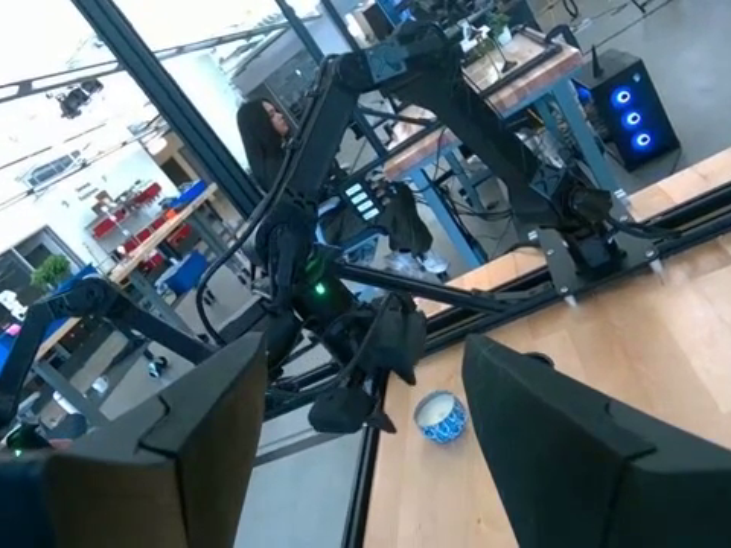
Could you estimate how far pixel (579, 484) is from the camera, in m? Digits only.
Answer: 0.069
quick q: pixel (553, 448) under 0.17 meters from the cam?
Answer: yes
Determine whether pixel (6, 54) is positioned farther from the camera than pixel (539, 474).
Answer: yes
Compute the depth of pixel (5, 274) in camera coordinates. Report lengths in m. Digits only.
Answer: 3.924
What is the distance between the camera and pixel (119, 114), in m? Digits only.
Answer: 4.710
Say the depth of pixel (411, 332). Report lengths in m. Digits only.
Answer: 0.517
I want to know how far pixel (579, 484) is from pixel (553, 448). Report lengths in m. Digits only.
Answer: 0.006
